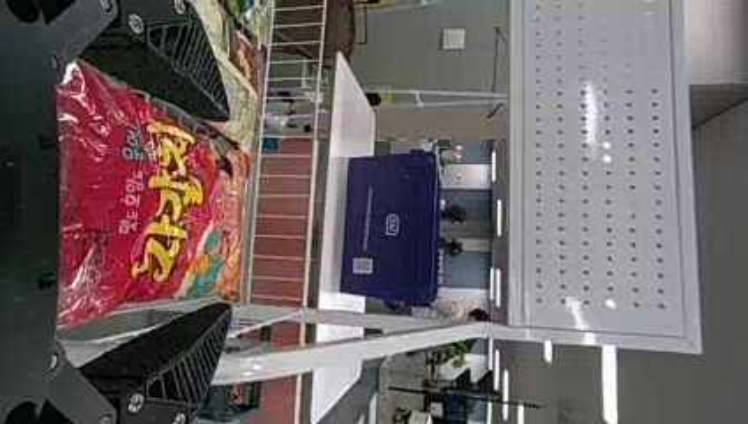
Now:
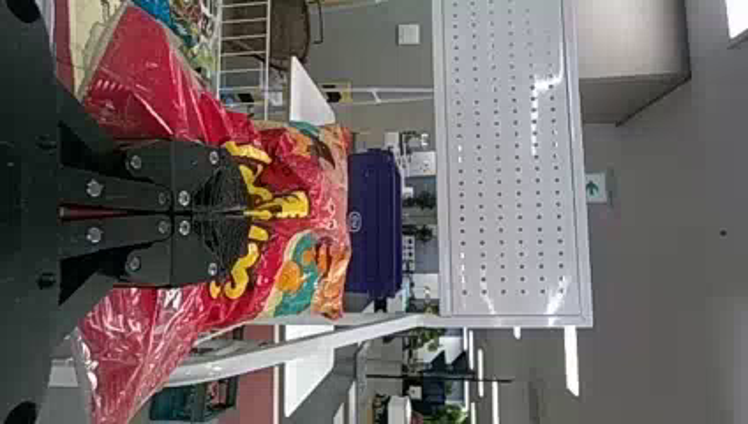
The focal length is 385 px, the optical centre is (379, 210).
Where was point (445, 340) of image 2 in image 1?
[470, 357]
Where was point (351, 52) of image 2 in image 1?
[395, 55]
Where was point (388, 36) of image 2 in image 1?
[432, 40]
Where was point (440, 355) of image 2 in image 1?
[465, 373]
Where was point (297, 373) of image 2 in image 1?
[324, 380]
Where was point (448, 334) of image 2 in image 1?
[474, 352]
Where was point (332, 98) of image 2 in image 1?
[372, 100]
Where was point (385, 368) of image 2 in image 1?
[407, 382]
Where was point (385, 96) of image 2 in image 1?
[429, 99]
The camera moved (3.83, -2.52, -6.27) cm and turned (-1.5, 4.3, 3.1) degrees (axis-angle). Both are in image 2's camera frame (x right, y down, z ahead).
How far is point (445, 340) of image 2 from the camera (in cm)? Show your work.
In image 1: (470, 357)
Lens distortion: small
Corrected for the turn = (470, 357) rotated by (1.5, -4.3, -3.1) degrees = (447, 339)
Shift in x = 447 - 445 = 2 px, too small to triangulate
Estimated depth ~ 817.0 cm
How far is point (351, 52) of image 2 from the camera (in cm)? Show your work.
In image 1: (395, 55)
Lens distortion: small
Corrected for the turn = (395, 55) rotated by (1.5, -4.3, -3.1) degrees = (357, 43)
Shift in y = 43 - 52 = -9 px, too small to triangulate
Estimated depth ~ 235.2 cm
